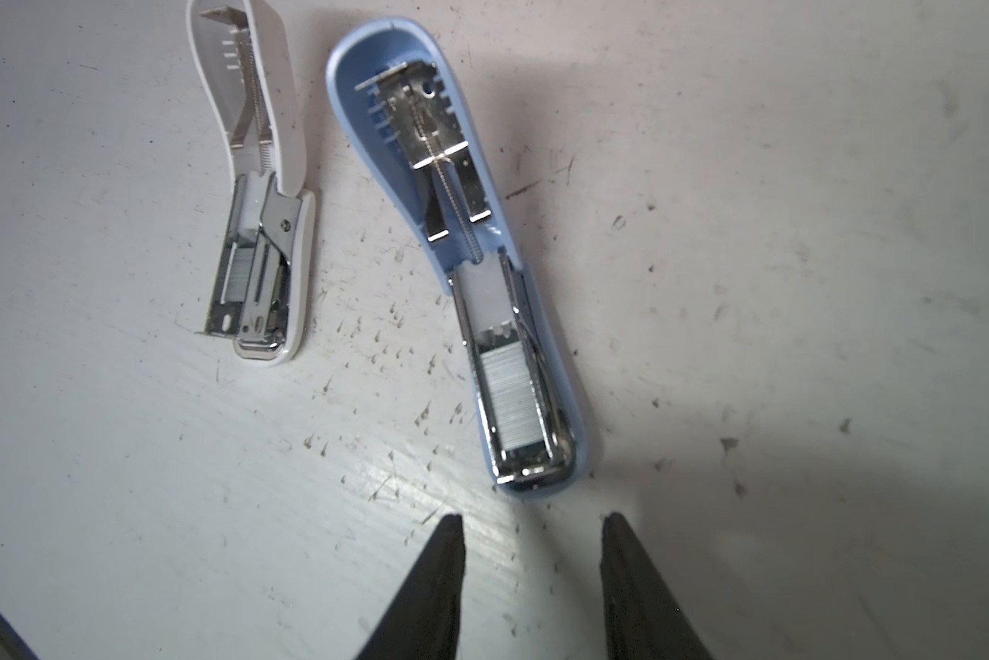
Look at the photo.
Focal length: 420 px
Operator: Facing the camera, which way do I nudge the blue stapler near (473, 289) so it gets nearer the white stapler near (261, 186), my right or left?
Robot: right
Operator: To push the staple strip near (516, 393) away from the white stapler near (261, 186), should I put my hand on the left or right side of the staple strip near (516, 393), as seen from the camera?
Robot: left
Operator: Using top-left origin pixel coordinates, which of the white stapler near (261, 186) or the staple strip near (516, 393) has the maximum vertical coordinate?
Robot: the staple strip
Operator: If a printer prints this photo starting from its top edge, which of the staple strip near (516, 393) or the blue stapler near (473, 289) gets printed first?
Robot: the blue stapler
